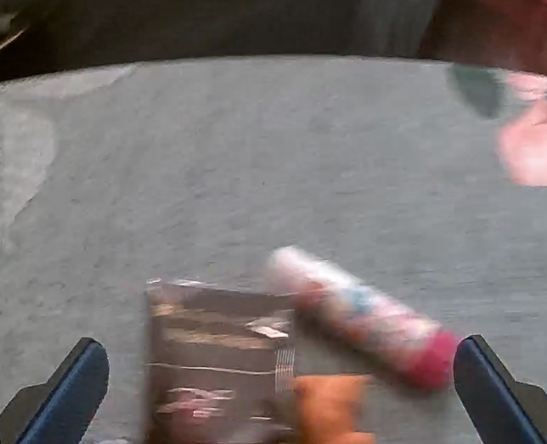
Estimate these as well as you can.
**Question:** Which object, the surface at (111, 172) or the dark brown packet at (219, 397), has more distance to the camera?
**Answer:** the surface at (111, 172)

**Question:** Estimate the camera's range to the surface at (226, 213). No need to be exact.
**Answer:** ~22 centimeters

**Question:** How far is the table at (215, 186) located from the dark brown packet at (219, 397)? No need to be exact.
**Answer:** ~13 centimeters

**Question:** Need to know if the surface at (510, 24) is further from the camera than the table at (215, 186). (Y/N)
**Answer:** Y

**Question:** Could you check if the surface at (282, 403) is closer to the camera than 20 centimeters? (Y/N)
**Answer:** Y

